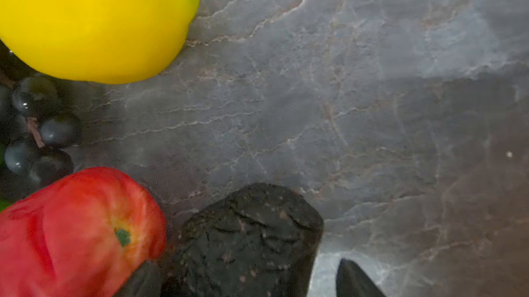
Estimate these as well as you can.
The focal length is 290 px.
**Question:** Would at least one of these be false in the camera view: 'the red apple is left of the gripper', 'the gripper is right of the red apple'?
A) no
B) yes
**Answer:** A)

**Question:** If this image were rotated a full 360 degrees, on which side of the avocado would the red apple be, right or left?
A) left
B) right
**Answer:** A)

